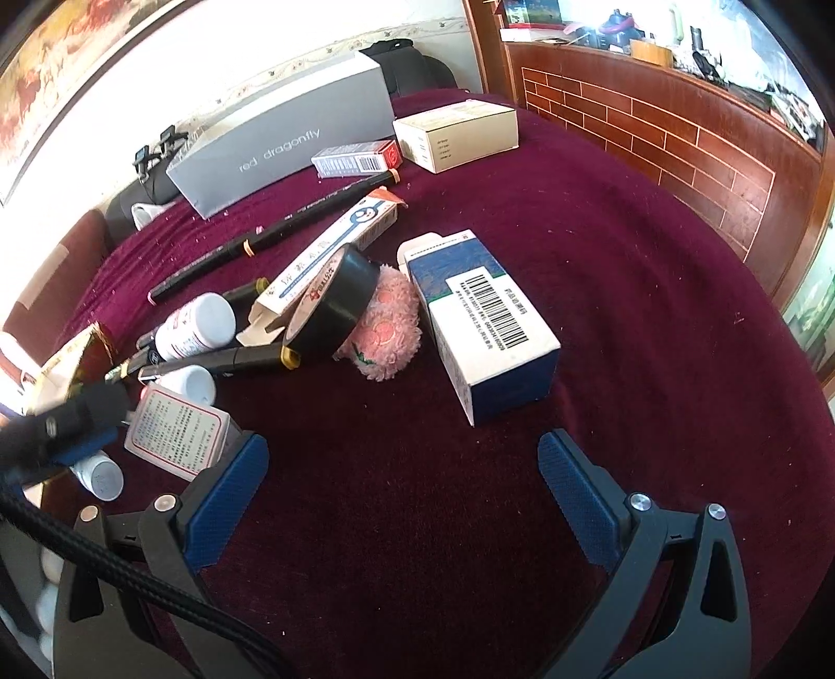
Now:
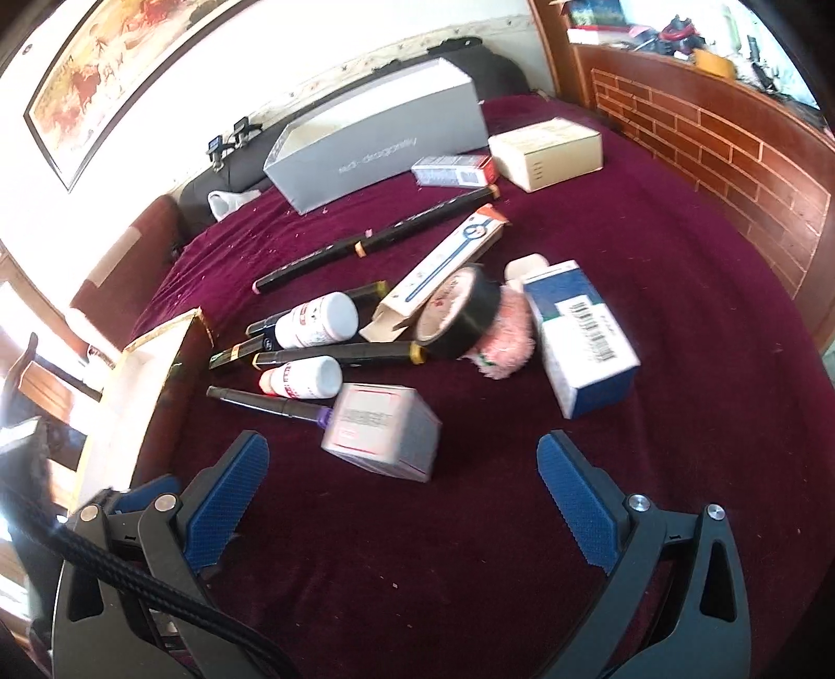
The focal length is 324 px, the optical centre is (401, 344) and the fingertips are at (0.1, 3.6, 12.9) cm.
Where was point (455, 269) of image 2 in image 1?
[333, 254]
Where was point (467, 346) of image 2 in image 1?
[339, 341]
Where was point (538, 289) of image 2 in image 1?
[425, 265]
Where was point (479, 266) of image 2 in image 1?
[353, 245]
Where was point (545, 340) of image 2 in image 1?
[436, 327]
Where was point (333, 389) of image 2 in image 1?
[204, 403]
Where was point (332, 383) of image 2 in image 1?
[203, 396]
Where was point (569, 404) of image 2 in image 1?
[469, 406]
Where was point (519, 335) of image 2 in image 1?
[401, 324]
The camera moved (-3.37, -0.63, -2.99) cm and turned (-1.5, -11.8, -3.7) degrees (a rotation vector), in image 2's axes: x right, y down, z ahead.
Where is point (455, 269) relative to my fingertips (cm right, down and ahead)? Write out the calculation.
Same point in image 1: (333, 254)
Lens distortion: too large to triangulate
Depth by eye ~ 21.8 cm
Right of the camera ~ 3.8 cm
Down from the camera ~ -5.2 cm
Offset = (right, down, depth) - fingertips = (3.8, -5.2, 21.8) - (0.1, 3.6, 12.9) = (3.7, -8.8, 8.9) cm
Between the fingers? no
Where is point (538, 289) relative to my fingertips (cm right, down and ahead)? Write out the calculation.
Same point in image 1: (425, 265)
Lens distortion: too large to triangulate
Depth by eye ~ 15.9 cm
Right of the camera ~ 7.3 cm
Down from the camera ~ -2.9 cm
Offset = (right, down, depth) - fingertips = (7.3, -2.9, 15.9) - (0.1, 3.6, 12.9) = (7.2, -6.5, 3.0) cm
Between the fingers? no
